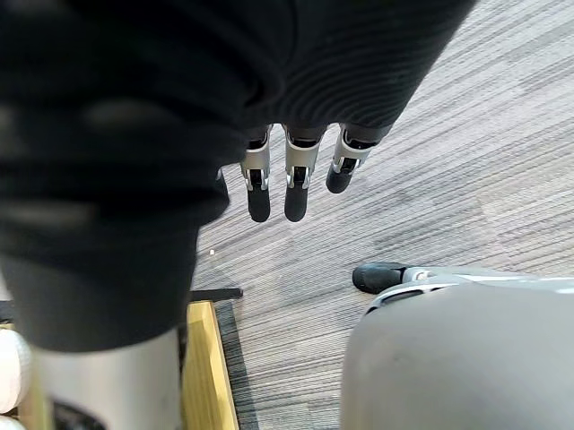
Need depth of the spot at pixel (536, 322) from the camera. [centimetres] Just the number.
10.1
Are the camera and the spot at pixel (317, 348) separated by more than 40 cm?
Yes.
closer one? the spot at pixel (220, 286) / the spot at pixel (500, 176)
spot at pixel (500, 176)
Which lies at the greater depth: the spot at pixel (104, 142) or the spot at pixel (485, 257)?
spot at pixel (485, 257)
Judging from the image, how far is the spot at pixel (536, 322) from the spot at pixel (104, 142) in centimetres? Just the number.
14.5
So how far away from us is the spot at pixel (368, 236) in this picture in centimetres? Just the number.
56.7
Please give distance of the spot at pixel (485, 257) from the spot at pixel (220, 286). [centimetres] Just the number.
59.0
